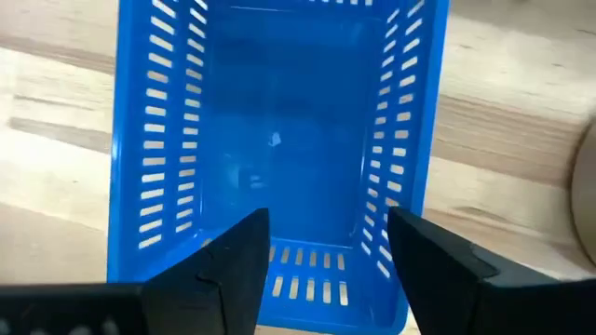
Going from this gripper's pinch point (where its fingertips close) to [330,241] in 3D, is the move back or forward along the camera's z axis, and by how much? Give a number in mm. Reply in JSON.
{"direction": "forward", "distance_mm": 60}

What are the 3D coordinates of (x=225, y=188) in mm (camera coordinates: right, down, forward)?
(-44, 12, 170)

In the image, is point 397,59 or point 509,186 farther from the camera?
point 509,186

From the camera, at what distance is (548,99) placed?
159 millimetres

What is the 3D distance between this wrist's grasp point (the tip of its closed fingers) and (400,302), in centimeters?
4.0

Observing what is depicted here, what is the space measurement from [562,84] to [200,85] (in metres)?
0.194

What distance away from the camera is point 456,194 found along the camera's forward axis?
164mm

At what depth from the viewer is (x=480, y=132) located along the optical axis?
0.162m

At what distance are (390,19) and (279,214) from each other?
0.119 metres

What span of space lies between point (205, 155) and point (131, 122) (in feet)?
0.186

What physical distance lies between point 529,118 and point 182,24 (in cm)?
18.4

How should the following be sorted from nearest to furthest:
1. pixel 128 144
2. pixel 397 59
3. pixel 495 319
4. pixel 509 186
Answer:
pixel 495 319 → pixel 128 144 → pixel 397 59 → pixel 509 186

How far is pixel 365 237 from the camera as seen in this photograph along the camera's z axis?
157 mm

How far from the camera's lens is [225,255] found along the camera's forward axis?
68mm

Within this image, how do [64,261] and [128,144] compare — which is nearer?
[128,144]

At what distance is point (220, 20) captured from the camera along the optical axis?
0.165 m

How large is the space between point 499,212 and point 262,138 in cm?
13.6

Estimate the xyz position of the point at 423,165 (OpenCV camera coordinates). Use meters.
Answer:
(0.042, -0.001, 0.107)

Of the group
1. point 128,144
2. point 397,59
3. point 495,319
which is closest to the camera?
point 495,319

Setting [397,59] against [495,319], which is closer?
[495,319]

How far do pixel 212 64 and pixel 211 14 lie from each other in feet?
0.090

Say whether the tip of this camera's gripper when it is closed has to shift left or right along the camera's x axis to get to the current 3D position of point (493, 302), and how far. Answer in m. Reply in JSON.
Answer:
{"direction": "right", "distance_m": 0.025}

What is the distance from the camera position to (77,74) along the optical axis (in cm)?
17.1

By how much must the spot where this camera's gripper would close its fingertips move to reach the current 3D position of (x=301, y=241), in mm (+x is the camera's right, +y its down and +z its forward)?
(-12, 23, 61)

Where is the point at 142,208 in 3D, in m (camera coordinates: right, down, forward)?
(-0.068, 0.018, 0.127)

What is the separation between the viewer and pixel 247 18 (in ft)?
0.539

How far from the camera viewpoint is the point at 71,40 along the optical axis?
0.557 feet
